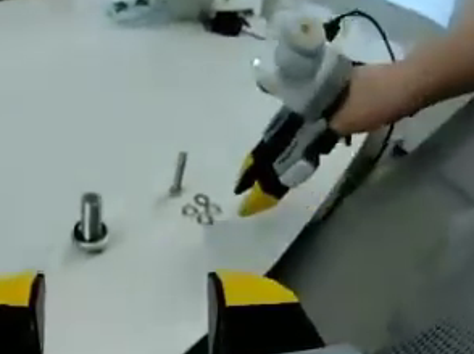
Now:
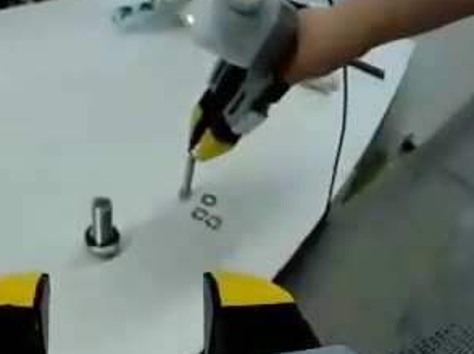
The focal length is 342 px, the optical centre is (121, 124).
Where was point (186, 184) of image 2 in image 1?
[176, 181]
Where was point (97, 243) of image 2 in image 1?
[85, 239]
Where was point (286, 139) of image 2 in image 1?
hidden
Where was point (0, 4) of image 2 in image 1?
out of view
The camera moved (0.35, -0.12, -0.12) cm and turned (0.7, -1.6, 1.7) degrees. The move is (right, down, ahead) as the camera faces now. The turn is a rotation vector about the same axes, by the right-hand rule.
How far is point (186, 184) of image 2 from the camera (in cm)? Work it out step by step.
Same point in image 1: (176, 181)
Lens distortion: small
Corrected for the turn = (176, 181) rotated by (-0.7, 1.6, -1.7) degrees = (188, 184)
Parallax in x = 188 − 186 = 2 px, too small to triangulate
Depth ≈ 39.8 cm
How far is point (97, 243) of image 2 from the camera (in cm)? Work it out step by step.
Same point in image 1: (85, 239)
Lens distortion: too large to triangulate
Depth ≈ 32.5 cm
